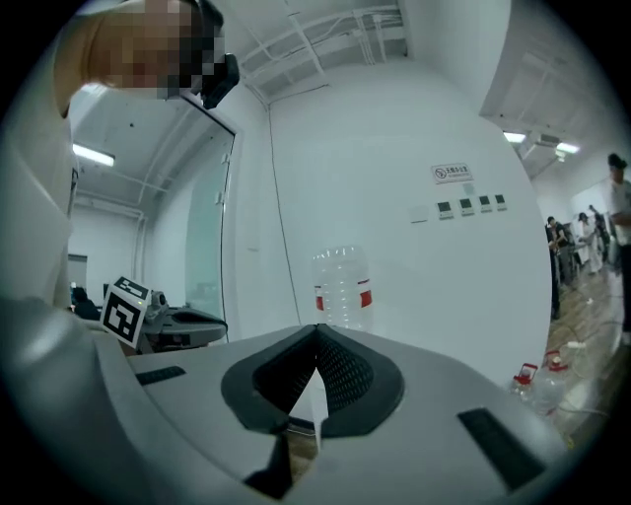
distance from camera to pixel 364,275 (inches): 22
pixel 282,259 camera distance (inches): 35
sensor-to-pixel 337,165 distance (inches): 32
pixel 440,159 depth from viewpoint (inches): 24
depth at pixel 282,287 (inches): 34
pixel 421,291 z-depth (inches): 24
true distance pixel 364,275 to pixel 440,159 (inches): 31
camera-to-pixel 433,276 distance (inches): 24
